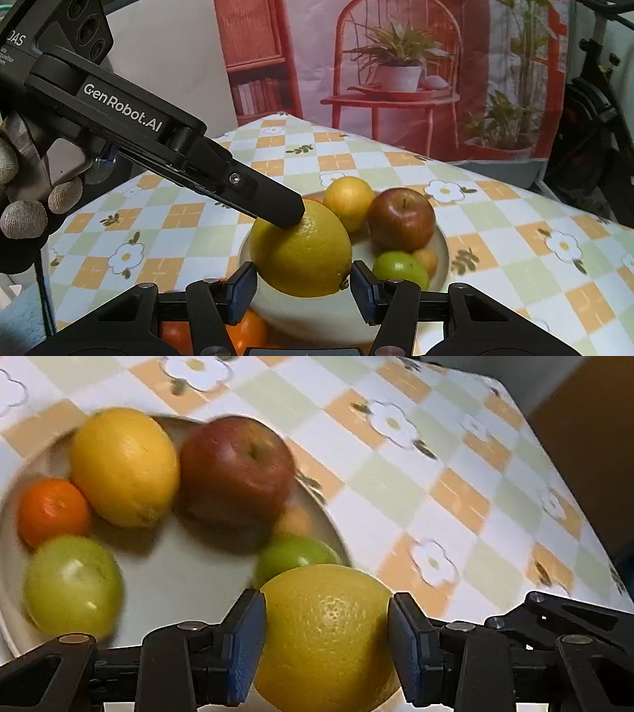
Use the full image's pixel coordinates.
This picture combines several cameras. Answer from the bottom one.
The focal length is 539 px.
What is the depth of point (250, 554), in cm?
30.3
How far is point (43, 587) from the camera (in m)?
0.196
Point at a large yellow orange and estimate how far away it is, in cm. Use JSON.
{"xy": [325, 642], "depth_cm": 15.3}
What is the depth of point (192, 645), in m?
0.104
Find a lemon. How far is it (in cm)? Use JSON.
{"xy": [126, 467], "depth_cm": 24.2}
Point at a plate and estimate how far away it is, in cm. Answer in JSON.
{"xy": [2, 567], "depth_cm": 20.8}
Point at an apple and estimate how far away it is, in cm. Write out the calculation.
Pixel: (236, 471)
Edge pixels: (222, 532), (248, 418)
Apparent size = sqrt((248 - 222)**2 + (532 - 418)**2) = 117 px
True size ~ 6.4 cm
Depth = focal length * true size / apparent size = 539 * 6.4 / 117 = 29.5 cm
